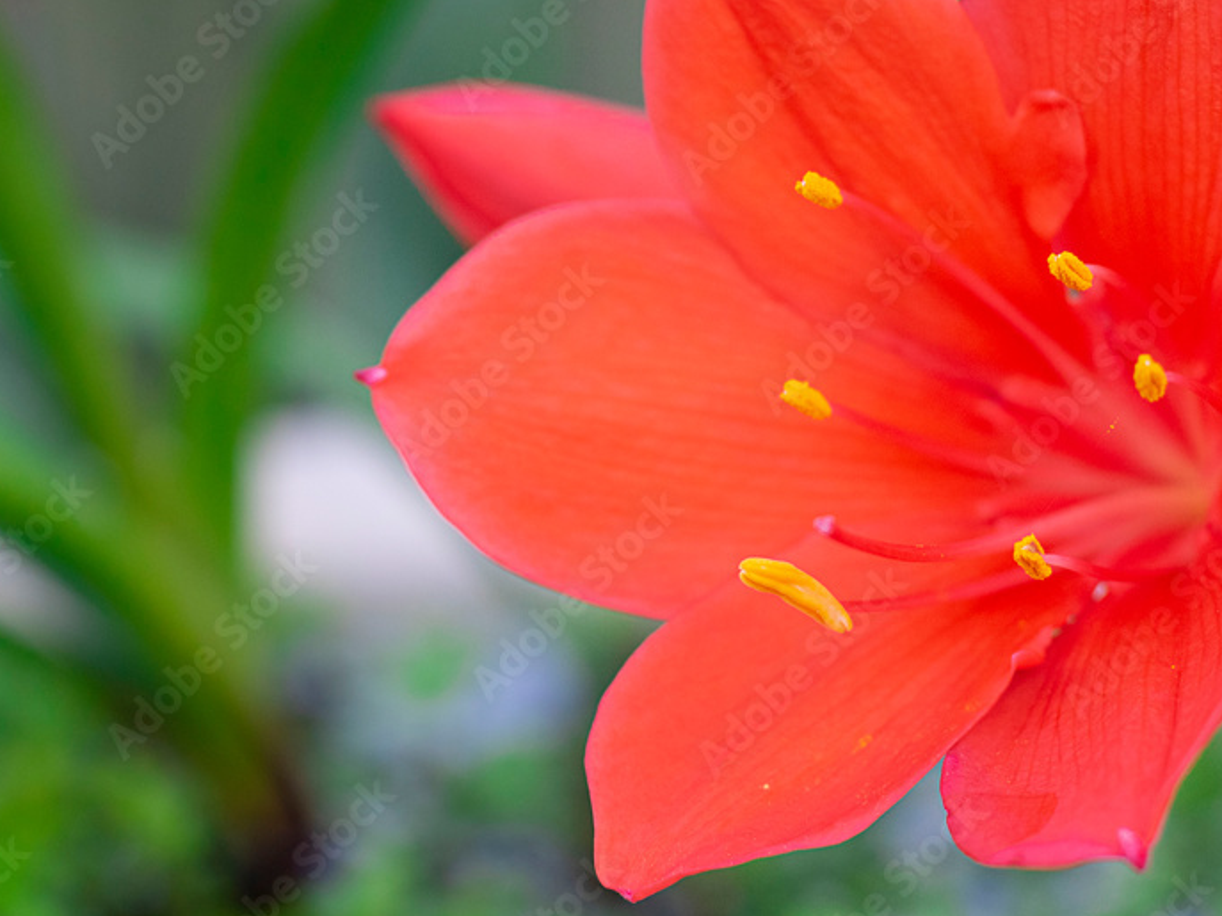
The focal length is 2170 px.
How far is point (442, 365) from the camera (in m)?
0.170
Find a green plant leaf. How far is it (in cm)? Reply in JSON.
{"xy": [34, 219], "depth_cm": 25.5}
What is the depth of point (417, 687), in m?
0.276
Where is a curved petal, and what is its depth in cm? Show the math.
Location: (641, 411)
Edge pixels: (385, 358), (993, 481)
Size in the image = √((993 - 385)² + (481 - 358)²) = 620 px
True size ≈ 5.0 cm
Depth = focal length · true size / size in the image = 2170 · 5.0 / 620 = 17.5 cm
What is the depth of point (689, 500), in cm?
17.6
